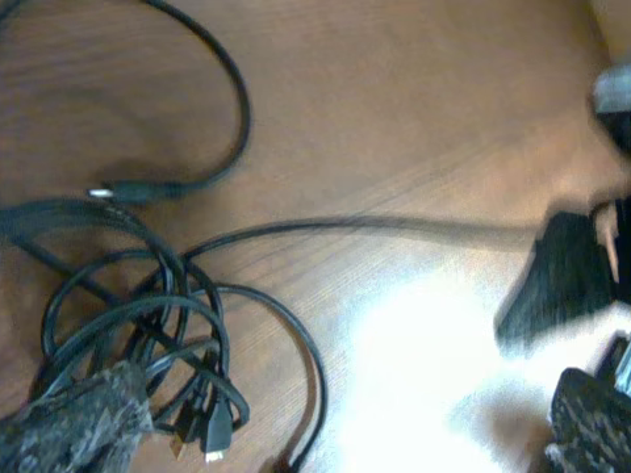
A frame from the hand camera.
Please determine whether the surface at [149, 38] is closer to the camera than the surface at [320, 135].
yes

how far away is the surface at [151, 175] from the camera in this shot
10.8 inches

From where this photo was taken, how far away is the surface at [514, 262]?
18.2 inches

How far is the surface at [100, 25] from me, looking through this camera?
10.8 inches

